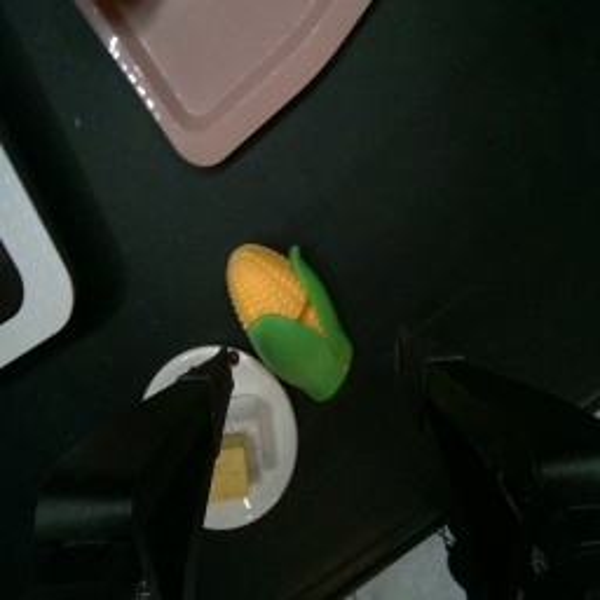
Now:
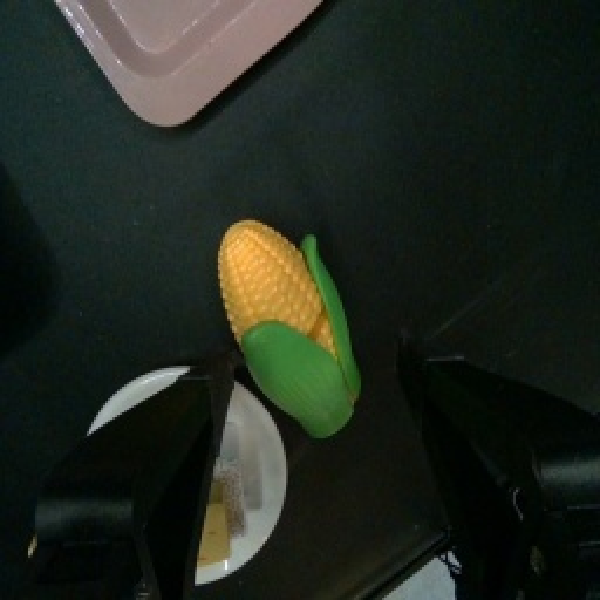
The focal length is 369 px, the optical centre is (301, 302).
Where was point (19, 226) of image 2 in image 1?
[103, 239]
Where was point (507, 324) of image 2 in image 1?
[485, 321]
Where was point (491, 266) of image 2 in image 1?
[467, 271]
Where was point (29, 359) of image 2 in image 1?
[105, 338]
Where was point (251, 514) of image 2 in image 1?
[267, 470]
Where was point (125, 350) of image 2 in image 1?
[173, 333]
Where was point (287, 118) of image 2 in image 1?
[294, 157]
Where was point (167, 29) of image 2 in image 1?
[206, 98]
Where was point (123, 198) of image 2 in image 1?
[174, 218]
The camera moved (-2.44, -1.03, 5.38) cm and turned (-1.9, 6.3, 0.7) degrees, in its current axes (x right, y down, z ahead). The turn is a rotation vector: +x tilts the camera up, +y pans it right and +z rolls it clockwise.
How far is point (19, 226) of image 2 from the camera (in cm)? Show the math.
In image 1: (103, 239)
Lens distortion: small, but non-square pixels can throw off triangulation
Depth by eye ≈ 17.6 cm
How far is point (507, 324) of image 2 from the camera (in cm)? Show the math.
In image 1: (485, 321)
Lens distortion: small
With the camera's turn undone = (485, 321) rotated by (1.9, -6.3, -0.7) degrees = (437, 306)
Disparity in x = 437 - 507 = -70 px
Pixels from centre = 437 - 301 = 136 px
Depth = (focal length * move right - pixels from centre * move ahead) / disparity = (369 * (-2.44) - 136 * 5.38) / (-70) = (-900.36 - 731.68) / (-70) = -1632.04 / (-70) = 23.3 cm
